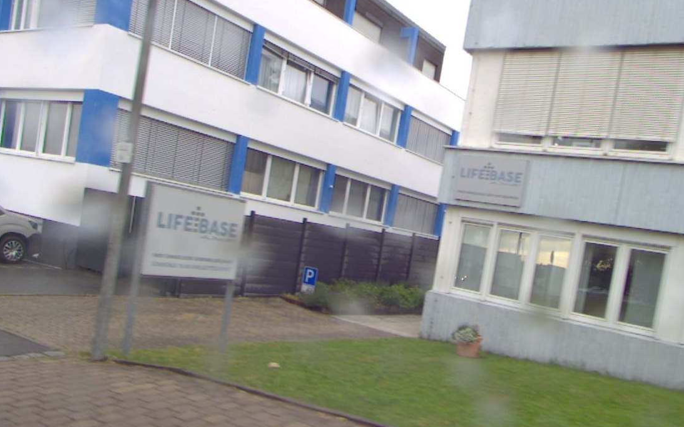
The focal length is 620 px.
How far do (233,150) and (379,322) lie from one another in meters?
7.29

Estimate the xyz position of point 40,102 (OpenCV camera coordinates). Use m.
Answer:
(-7.99, -2.77, 17.35)

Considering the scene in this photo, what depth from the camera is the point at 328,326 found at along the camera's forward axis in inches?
507

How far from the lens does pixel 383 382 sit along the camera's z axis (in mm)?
7571

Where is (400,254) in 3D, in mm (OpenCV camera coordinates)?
(1897, 1252, 19507)

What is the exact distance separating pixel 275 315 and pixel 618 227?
7.03 meters

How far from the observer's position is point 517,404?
23.5 feet

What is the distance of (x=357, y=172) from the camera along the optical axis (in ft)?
77.8

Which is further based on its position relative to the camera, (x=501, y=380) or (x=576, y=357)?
(x=576, y=357)

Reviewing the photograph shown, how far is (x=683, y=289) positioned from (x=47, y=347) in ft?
32.5

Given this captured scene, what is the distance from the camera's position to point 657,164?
35.5 feet

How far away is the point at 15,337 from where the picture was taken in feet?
24.4

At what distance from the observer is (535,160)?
12158 mm

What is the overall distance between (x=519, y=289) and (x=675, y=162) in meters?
3.72

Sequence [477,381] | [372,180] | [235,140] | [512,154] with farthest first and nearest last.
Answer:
[372,180] → [235,140] → [512,154] → [477,381]

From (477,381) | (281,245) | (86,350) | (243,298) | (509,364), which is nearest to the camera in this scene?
(86,350)

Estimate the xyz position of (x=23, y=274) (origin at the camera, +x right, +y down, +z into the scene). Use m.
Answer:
(-6.69, 1.27, 13.43)

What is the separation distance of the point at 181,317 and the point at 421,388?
5071 millimetres

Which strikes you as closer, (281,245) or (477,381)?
(477,381)

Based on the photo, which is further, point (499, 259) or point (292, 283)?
point (292, 283)

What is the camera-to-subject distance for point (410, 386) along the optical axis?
7467 millimetres

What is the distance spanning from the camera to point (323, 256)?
16.7m

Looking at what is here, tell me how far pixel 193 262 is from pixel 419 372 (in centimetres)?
333
